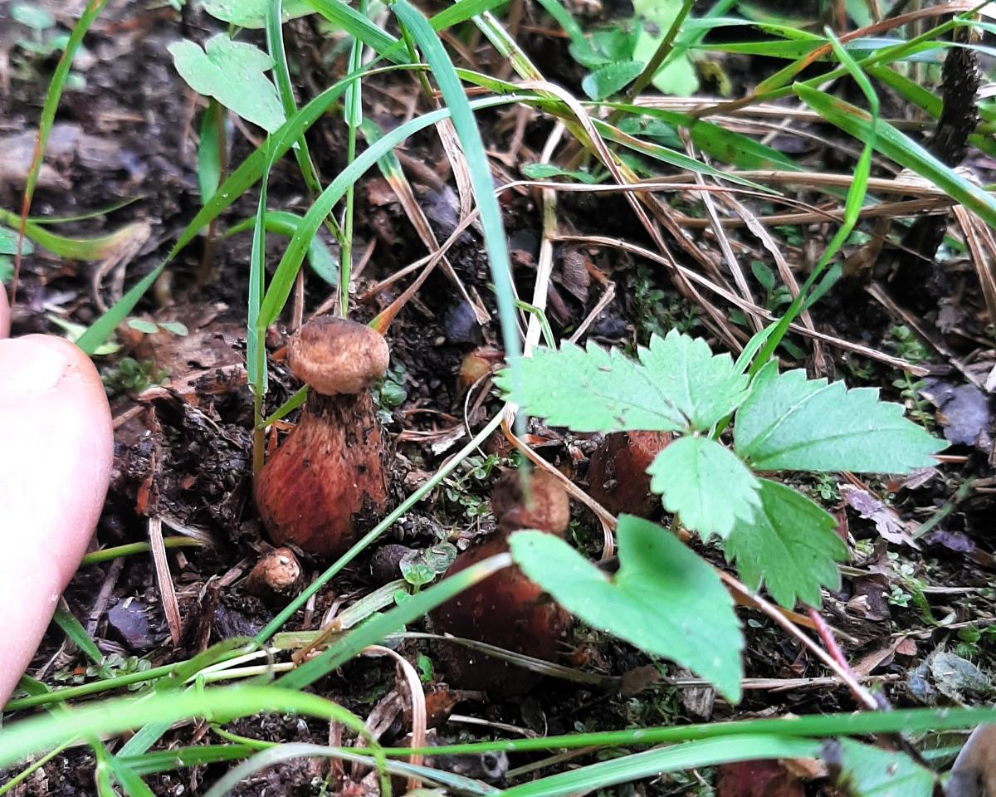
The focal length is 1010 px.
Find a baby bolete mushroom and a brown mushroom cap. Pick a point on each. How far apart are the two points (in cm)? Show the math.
Baby bolete mushroom: pixel (328, 442), depth ≈ 15.1 cm
Brown mushroom cap: pixel (338, 355), depth ≈ 14.0 cm
Difference across the image ≈ 1.3 cm
Depth difference = 15.1 - 14.0 = 1.1 cm
Total distance = sqrt(difference across the image^2 + depth difference^2) = sqrt(1.3^2 + 1.1^2) = 1.7 cm
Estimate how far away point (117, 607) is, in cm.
15.4
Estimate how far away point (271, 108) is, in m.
0.161
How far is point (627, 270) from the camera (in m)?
0.206
